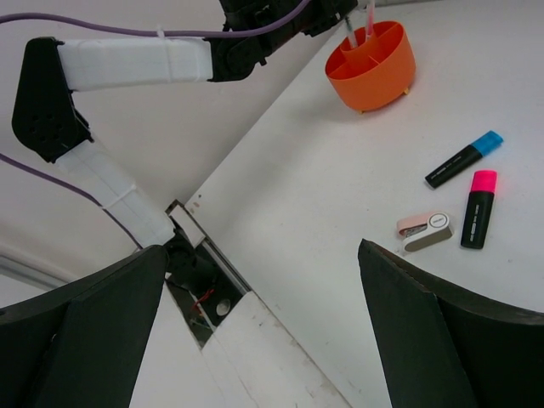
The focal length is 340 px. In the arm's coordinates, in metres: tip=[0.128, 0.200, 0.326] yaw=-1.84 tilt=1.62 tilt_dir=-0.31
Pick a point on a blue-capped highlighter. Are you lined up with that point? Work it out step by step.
Blue-capped highlighter: at (477, 150)
Where the gripper would land if lowered vertically: (443, 399)
Error right in the picture ~ 0.143 m
Error up in the picture ~ 0.271 m
Picture right, in the arm's axes = (cos(yaw), sin(yaw)) = (cos(-1.84), sin(-1.84)) = (-0.266, -0.964)
Picture up, in the arm's axes = (-sin(yaw), cos(yaw)) = (0.964, -0.266)
Move = error right * picture right + error up * picture up = 0.143 * (-0.266, -0.964) + 0.271 * (0.964, -0.266) = (0.223, -0.210) m
Target = tip + move = (0.128, 0.200) + (0.223, -0.210) = (0.351, -0.010) m
Distance to move = sqrt(0.223**2 + (-0.210)**2) = 0.306 m
Lined up (within 0.02 m)? 0.306 >= 0.02, so no
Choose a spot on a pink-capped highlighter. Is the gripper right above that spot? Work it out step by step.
Pink-capped highlighter: at (484, 182)
Where the gripper would land if lowered vertically: (443, 399)
Error right in the picture ~ 0.131 m
Error up in the picture ~ 0.218 m
Picture right, in the arm's axes = (cos(yaw), sin(yaw)) = (cos(-1.84), sin(-1.84)) = (-0.266, -0.964)
Picture up, in the arm's axes = (-sin(yaw), cos(yaw)) = (0.964, -0.266)
Move = error right * picture right + error up * picture up = 0.131 * (-0.266, -0.964) + 0.218 * (0.964, -0.266) = (0.175, -0.184) m
Target = tip + move = (0.128, 0.200) + (0.175, -0.184) = (0.303, 0.016) m
Distance to move = sqrt(0.175**2 + (-0.184)**2) = 0.254 m
Lined up (within 0.02 m)? 0.254 >= 0.02, so no
